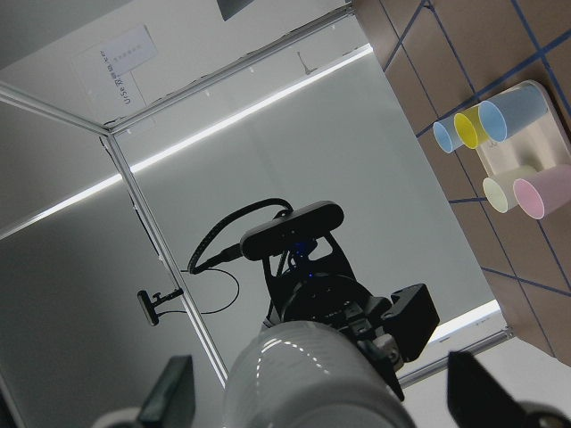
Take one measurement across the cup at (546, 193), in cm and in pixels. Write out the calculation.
Real size ≈ 6.9 cm
Edges: (539, 171), (553, 211)
Size in the image = √((553 - 539)² + (211 - 171)²) = 42 px
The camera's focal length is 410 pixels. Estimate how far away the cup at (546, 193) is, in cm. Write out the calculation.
Distance = focal length · real size / size in the image = 410 · 6.9 / 42 = 67.4 cm
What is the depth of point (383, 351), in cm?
20.9
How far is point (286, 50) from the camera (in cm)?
141.2
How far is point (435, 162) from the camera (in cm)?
129.4
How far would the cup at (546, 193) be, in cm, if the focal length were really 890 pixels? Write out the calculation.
Distance = focal length · real size / size in the image = 890 · 6.9 / 42 = 146.2 cm
